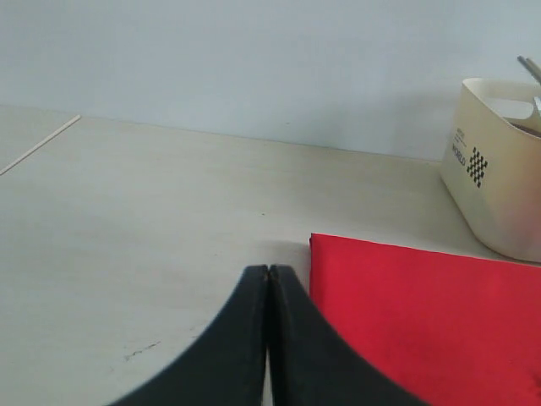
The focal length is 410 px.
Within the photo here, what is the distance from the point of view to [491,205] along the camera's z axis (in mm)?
462

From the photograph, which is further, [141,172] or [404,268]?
[141,172]

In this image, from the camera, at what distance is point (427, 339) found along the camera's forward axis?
34.6cm

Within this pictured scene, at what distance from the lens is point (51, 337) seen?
32.8 centimetres

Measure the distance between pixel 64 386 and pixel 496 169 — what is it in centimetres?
44.7

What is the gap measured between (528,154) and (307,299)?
1.318 ft

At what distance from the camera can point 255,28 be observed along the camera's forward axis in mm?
598

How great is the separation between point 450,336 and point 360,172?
0.302 meters

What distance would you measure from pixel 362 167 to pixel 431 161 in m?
0.127

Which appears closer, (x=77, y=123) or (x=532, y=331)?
(x=532, y=331)

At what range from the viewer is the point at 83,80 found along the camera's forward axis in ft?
2.206

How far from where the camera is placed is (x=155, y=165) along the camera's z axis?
0.582 meters

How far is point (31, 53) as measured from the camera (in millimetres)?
659

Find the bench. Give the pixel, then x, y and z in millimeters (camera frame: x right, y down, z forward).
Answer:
(128, 255), at (-140, 70, 417)

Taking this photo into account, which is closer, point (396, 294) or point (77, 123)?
point (396, 294)

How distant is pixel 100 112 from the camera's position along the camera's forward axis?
699 millimetres

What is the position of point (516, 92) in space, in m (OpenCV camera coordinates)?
(0.348, -0.129, 0.591)

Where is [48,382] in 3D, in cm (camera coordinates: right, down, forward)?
(-15.5, 13.9, 29.5)
